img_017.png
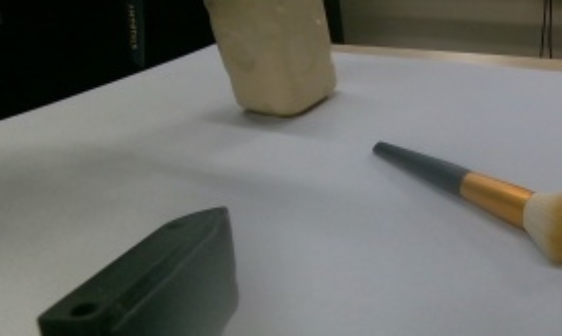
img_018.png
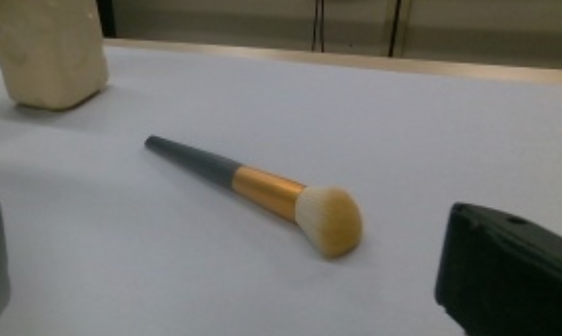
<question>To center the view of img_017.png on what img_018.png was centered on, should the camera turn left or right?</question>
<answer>right</answer>
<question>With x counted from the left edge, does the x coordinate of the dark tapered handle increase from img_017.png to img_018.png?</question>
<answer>no</answer>
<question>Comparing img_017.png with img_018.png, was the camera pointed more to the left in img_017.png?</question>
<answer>yes</answer>
